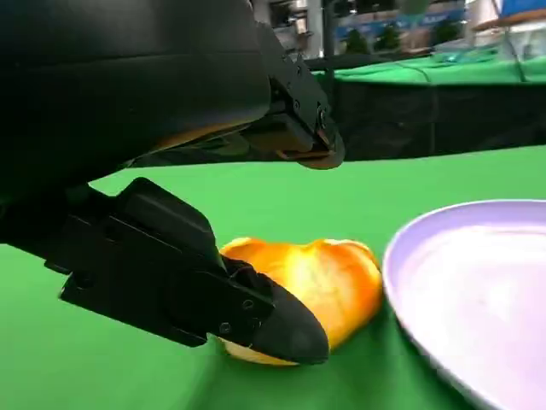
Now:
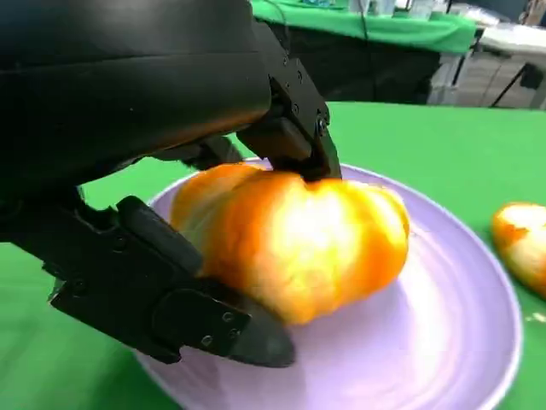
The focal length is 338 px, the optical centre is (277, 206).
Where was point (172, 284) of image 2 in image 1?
on the gripper
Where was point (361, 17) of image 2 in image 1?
[515, 63]
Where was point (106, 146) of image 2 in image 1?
on the gripper
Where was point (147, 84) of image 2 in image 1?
on the gripper
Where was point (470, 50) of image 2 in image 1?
out of view
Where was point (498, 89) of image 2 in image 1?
out of view
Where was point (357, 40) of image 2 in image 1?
[512, 87]
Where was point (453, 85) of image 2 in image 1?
out of view
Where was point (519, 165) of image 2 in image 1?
out of view
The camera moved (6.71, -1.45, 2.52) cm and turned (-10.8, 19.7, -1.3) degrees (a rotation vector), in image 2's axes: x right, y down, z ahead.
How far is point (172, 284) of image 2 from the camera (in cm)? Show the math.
Same point in image 1: it moves with the camera, so can't triangulate
Depth: about 8.4 cm
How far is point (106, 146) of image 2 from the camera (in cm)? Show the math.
Same point in image 1: it moves with the camera, so can't triangulate
Depth: about 6.0 cm
